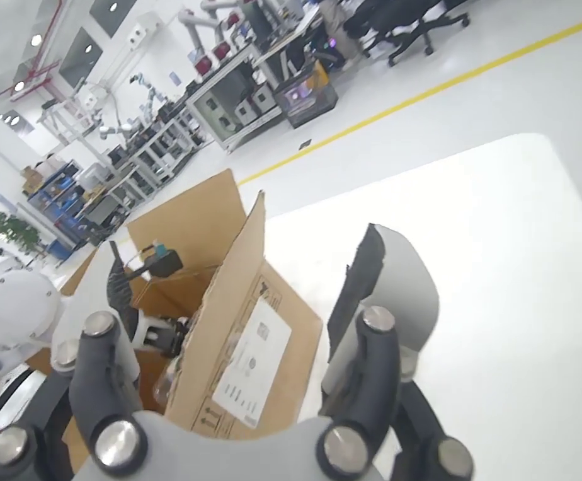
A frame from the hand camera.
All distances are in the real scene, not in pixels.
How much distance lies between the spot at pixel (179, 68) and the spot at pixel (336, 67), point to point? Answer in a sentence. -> The real-world distance between the spot at pixel (179, 68) and the spot at pixel (336, 67) is approximately 3.24 m.
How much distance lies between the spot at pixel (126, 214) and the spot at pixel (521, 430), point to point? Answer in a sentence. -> The real-world distance between the spot at pixel (126, 214) and the spot at pixel (521, 430) is approximately 6.09 m.
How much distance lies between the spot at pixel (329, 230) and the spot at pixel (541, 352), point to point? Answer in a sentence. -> The real-world distance between the spot at pixel (329, 230) and the spot at pixel (541, 352) is approximately 0.38 m.
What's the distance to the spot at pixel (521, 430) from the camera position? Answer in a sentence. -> Measured from the camera, the spot at pixel (521, 430) is 0.28 m away.
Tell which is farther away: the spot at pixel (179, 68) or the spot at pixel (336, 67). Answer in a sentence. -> Comparing the spot at pixel (179, 68) with the spot at pixel (336, 67), the object at greater depth is the spot at pixel (179, 68).
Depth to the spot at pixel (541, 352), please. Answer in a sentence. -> The picture puts the spot at pixel (541, 352) at a depth of 0.31 m.
